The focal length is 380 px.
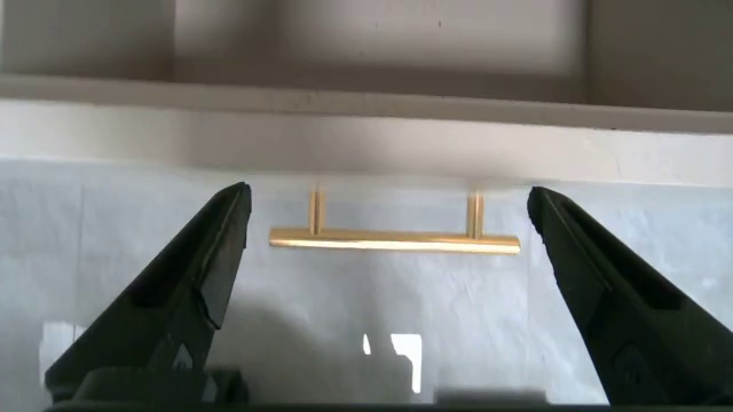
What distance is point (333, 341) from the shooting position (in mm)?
615

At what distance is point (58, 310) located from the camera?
2.020 feet

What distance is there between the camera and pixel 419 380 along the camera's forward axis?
621mm

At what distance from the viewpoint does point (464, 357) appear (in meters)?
0.616

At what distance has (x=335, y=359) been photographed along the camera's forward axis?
0.615 m

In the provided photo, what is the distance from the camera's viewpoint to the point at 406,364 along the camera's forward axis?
2.040 feet

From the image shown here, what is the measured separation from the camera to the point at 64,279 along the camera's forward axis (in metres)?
0.615
